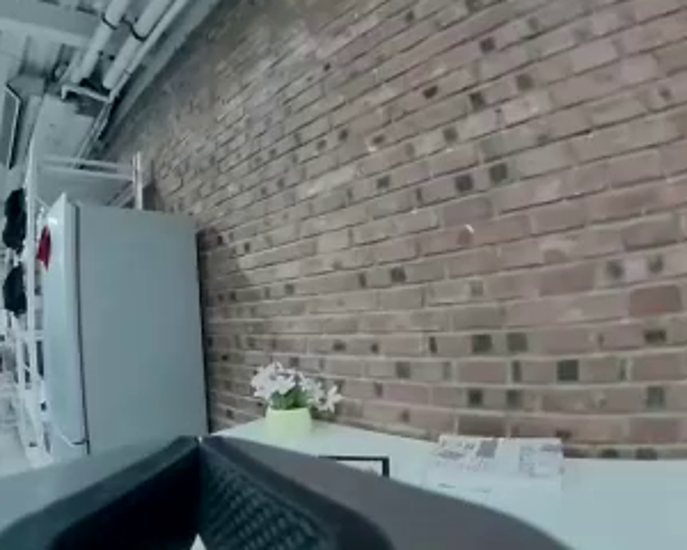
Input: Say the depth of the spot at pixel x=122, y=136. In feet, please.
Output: 6.4
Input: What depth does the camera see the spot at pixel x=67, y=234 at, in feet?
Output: 2.8
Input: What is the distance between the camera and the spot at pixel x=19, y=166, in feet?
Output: 7.0
